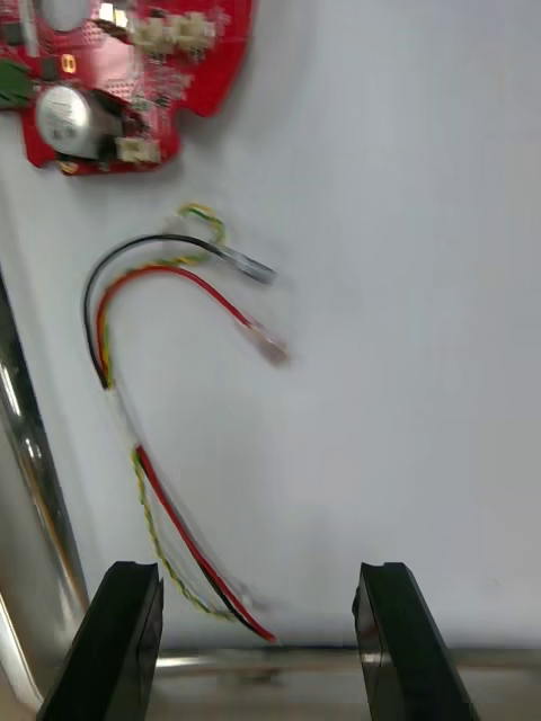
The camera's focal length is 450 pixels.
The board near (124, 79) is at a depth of 12 centimetres.
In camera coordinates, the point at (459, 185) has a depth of 13 centimetres.
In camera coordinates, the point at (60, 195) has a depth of 14 centimetres.
